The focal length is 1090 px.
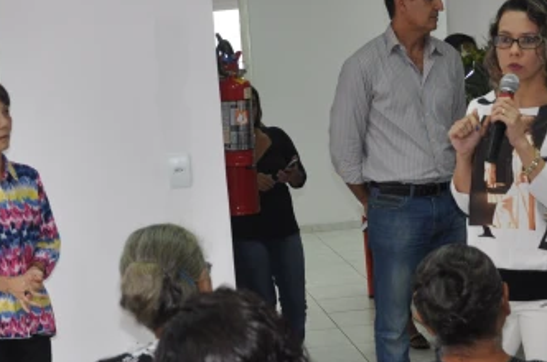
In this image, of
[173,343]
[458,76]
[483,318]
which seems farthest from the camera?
[458,76]

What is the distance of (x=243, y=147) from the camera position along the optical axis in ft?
16.4

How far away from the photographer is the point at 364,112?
171 inches

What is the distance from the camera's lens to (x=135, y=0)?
4.41m

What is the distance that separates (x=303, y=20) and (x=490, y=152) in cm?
703

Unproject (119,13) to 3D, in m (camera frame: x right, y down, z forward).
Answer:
(-0.62, -0.68, 4.41)

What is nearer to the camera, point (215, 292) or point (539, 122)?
point (215, 292)

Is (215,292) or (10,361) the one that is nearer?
(215,292)

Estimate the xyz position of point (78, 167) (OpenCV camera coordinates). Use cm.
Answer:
(-81, -6, 445)

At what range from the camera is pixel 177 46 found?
4.45 metres

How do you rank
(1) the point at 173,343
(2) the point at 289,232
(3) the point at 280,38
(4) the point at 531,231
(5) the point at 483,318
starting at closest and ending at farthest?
(1) the point at 173,343, (5) the point at 483,318, (4) the point at 531,231, (2) the point at 289,232, (3) the point at 280,38

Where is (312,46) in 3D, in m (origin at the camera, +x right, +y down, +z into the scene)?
(0.36, -1.26, 10.38)

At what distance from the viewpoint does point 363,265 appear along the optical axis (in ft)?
29.0

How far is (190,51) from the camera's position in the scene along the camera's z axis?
445cm

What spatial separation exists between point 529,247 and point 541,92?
48cm

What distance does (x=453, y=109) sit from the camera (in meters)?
4.35

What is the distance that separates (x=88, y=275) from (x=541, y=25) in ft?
6.97

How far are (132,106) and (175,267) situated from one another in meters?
1.89

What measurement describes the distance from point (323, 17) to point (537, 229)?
7240mm

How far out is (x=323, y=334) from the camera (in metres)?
6.54

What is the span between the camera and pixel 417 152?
4.22m

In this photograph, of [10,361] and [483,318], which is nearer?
[483,318]

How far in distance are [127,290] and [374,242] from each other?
6.26 feet
